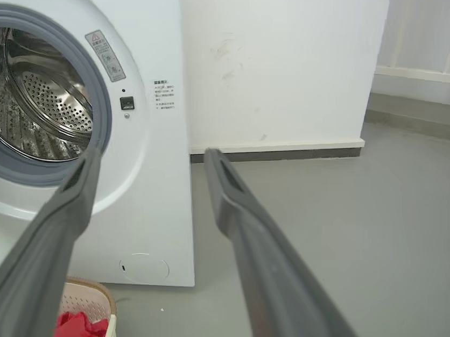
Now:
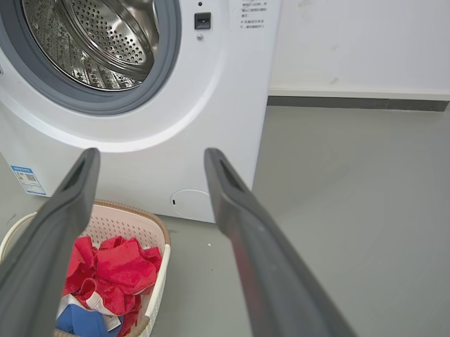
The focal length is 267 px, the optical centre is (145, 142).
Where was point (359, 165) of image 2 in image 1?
[294, 212]
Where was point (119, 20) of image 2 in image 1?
[67, 94]
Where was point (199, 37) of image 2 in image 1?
[126, 116]
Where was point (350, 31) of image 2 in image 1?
[268, 96]
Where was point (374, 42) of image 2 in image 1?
[289, 104]
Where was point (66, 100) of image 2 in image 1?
[10, 174]
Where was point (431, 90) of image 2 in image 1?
[344, 139]
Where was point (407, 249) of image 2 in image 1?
[343, 288]
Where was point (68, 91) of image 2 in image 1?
[14, 164]
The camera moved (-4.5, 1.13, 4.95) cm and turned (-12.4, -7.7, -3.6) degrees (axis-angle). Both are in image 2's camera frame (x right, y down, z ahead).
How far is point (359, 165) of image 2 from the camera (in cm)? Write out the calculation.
Same point in image 1: (294, 212)
Lens distortion: too large to triangulate
Depth ≈ 74.7 cm
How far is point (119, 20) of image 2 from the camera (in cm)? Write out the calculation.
Same point in image 1: (67, 94)
Lens distortion: small
With the camera's turn undone = (67, 94) rotated by (12.4, 7.7, 3.6) degrees = (106, 29)
Disparity in x = 106 - 119 = -13 px
Pixels from centre = 106 - 145 = -39 px
Depth = (focal length * move right - pixels from centre * move ahead) / disparity = (267 * (-4.5) - (-39) * 4.95) / (-13) = (-1201.5 - (-193.05)) / (-13) = -1008.45 / (-13) = 77.6 cm
